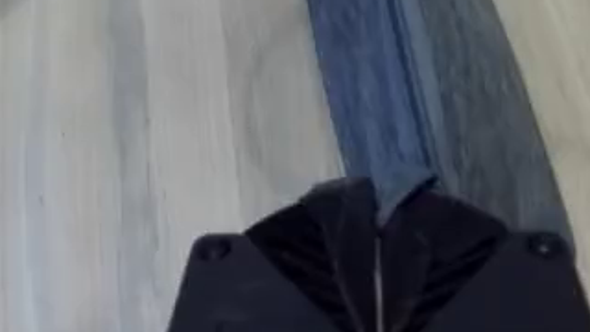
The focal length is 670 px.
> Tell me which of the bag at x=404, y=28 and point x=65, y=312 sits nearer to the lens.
The bag at x=404, y=28, by the look of it.
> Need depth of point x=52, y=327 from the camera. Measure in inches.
14.0 in, roughly.
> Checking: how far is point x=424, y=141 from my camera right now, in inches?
8.8 in.
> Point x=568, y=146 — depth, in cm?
I'd estimate 28.8 cm.
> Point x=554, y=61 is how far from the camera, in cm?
About 29.8 cm from the camera.
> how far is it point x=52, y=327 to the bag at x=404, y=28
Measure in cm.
About 24.0 cm.
